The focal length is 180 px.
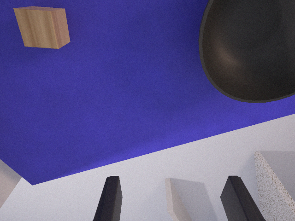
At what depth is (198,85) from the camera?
9.43 inches

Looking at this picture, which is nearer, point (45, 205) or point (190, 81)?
point (190, 81)

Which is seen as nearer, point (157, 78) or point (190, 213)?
point (157, 78)

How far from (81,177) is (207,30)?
169.5cm

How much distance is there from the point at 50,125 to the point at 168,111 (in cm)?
18.5

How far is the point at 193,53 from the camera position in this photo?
0.22 m

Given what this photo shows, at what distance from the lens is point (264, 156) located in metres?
1.43

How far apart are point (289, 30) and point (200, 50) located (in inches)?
4.59

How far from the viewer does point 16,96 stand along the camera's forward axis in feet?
0.82

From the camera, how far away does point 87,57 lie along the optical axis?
220 millimetres

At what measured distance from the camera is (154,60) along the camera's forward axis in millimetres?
221

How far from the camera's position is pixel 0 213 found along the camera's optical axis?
194.5cm

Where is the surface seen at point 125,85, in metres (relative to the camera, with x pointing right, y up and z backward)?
(-0.029, 0.034, -0.240)

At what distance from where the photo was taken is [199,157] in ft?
4.73

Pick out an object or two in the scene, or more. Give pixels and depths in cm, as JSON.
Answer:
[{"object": "cube", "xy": [43, 27], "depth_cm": 17.0}, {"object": "bowl", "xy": [249, 48], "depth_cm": 20.8}]

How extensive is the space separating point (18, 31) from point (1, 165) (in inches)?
12.97

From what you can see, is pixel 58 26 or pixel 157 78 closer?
pixel 58 26

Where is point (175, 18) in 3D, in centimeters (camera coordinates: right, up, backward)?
(3.0, 10.0, -19.6)
